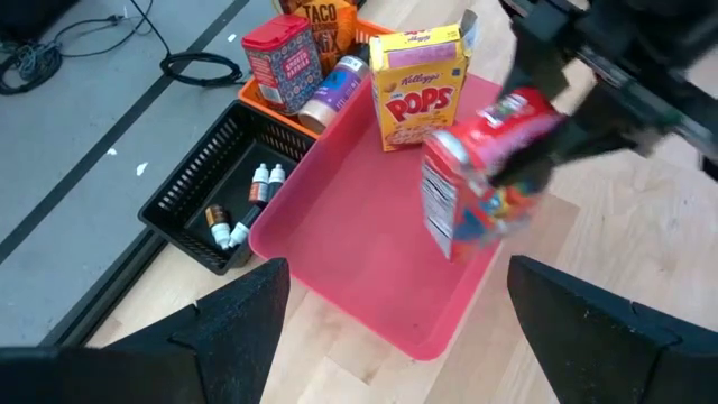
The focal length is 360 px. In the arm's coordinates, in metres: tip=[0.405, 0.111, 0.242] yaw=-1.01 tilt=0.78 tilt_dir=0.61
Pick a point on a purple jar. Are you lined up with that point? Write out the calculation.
Purple jar: at (334, 92)
Where the gripper would land if lowered vertically: (388, 338)
Offset right in the image ≈ -0.049 m
Offset up in the image ≈ 0.238 m
Image right, in the arm's axes = (cos(yaw), sin(yaw)) = (cos(-1.01), sin(-1.01)) = (0.532, -0.847)
Image up, in the arm's axes = (-sin(yaw), cos(yaw)) = (0.847, 0.532)
Move = offset right × image right + offset up × image up = -0.049 × (0.532, -0.847) + 0.238 × (0.847, 0.532) = (0.176, 0.168) m
New position = tip + move = (0.405, 0.111) + (0.176, 0.168) = (0.581, 0.279) m
Length of the move = √(0.176² + 0.168²) = 0.243 m
Lined up (within 0.02 m)? 0.243 ≥ 0.02, so no
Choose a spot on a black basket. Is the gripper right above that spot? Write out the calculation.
Black basket: at (208, 202)
Where the gripper would land if lowered vertically: (388, 338)
Offset right in the image ≈ -0.192 m
Offset up in the image ≈ 0.140 m
Image right, in the arm's axes = (cos(yaw), sin(yaw)) = (cos(-1.01), sin(-1.01)) = (0.532, -0.847)
Image up, in the arm's axes = (-sin(yaw), cos(yaw)) = (0.847, 0.532)
Move = offset right × image right + offset up × image up = -0.192 × (0.532, -0.847) + 0.140 × (0.847, 0.532) = (0.016, 0.237) m
New position = tip + move = (0.405, 0.111) + (0.016, 0.237) = (0.421, 0.348) m
Length of the move = √(0.016² + 0.237²) = 0.238 m
Lined up (within 0.02 m)? 0.238 ≥ 0.02, so no
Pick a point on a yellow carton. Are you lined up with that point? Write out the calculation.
Yellow carton: at (417, 86)
Where the gripper would land if lowered vertically: (388, 338)
Offset right in the image ≈ 0.030 m
Offset up in the image ≈ 0.194 m
Image right, in the arm's axes = (cos(yaw), sin(yaw)) = (cos(-1.01), sin(-1.01)) = (0.532, -0.847)
Image up, in the arm's axes = (-sin(yaw), cos(yaw)) = (0.847, 0.532)
Move = offset right × image right + offset up × image up = 0.030 × (0.532, -0.847) + 0.194 × (0.847, 0.532) = (0.180, 0.078) m
New position = tip + move = (0.405, 0.111) + (0.180, 0.078) = (0.585, 0.189) m
Length of the move = √(0.180² + 0.078²) = 0.196 m
Lined up (within 0.02 m)? 0.196 ≥ 0.02, so no
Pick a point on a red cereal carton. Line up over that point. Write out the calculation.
Red cereal carton: at (484, 170)
Where the gripper would land if lowered vertically: (388, 338)
Offset right in the image ≈ 0.049 m
Offset up in the image ≈ 0.066 m
Image right, in the arm's axes = (cos(yaw), sin(yaw)) = (cos(-1.01), sin(-1.01)) = (0.532, -0.847)
Image up, in the arm's axes = (-sin(yaw), cos(yaw)) = (0.847, 0.532)
Move = offset right × image right + offset up × image up = 0.049 × (0.532, -0.847) + 0.066 × (0.847, 0.532) = (0.082, -0.006) m
New position = tip + move = (0.405, 0.111) + (0.082, -0.006) = (0.487, 0.105) m
Length of the move = √(0.082² + (-0.006)²) = 0.082 m
Lined up already (within 0.02 m)? 0.082 ≥ 0.02, so no
